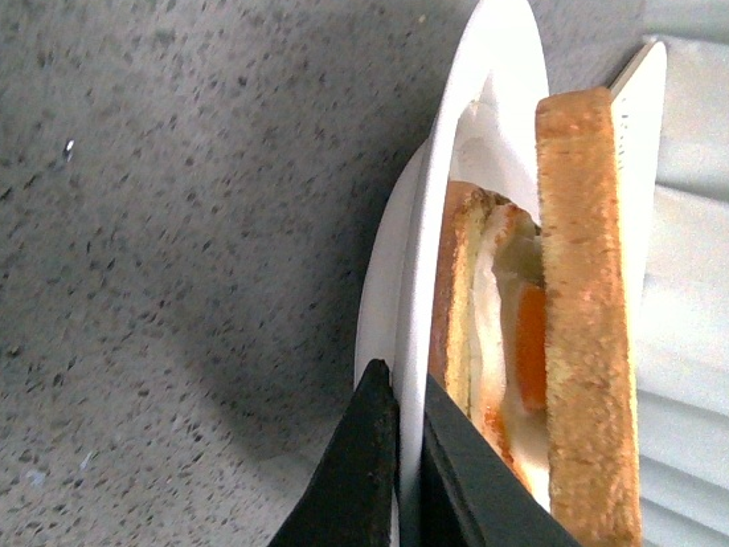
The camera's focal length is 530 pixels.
(1) Can you tell if point <503, 232> is closer to the camera than point <654, 40>? (Y/N)
Solution: Y
(2) Can you tell if point <558, 374> is closer to the camera than point <77, 262>? (Y/N)
Solution: N
(3) Can you tell if point <658, 102> is closer to the camera than point <469, 163>? (Y/N)
Solution: N
(4) Estimate, in the real 3D scene, the distance from point <658, 102> to point <503, 232>. (in cm) A rough figure will do.
Solution: about 34 cm
(5) What's the depth of point <140, 529> in this frame? (in cm) A rough figure will do.
Solution: about 13 cm
(6) How far is point <140, 529> from point <654, 40>? (in cm) A rough figure will do.
Solution: about 44 cm
